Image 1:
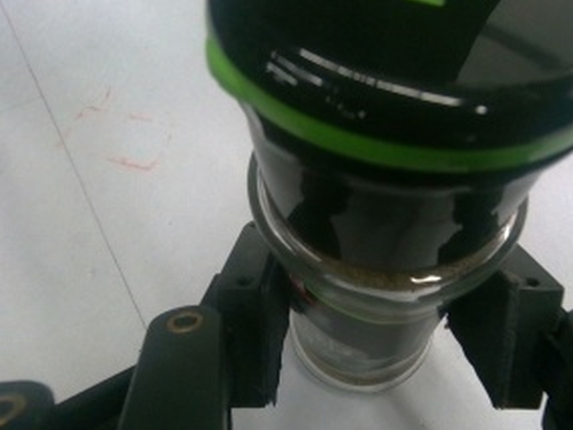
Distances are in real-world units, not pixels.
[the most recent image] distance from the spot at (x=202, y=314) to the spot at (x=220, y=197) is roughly 3.7 inches
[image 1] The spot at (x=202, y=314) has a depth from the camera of 2.7 inches.
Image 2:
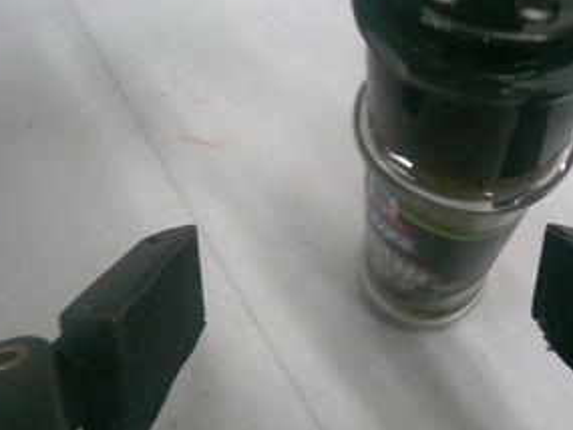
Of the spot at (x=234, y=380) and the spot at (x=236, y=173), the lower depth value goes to the spot at (x=234, y=380).
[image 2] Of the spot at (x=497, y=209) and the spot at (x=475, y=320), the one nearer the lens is the spot at (x=497, y=209).
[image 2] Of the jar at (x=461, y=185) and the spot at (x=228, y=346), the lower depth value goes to the jar at (x=461, y=185).
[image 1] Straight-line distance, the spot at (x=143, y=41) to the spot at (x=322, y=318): 7.2 inches.
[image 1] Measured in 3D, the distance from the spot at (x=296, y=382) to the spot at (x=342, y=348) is 1.9 inches.
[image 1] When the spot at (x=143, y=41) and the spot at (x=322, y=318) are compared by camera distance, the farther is the spot at (x=143, y=41).
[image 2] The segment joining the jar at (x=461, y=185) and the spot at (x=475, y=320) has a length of 3.2 inches.
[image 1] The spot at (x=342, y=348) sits 3.3 inches from the camera.
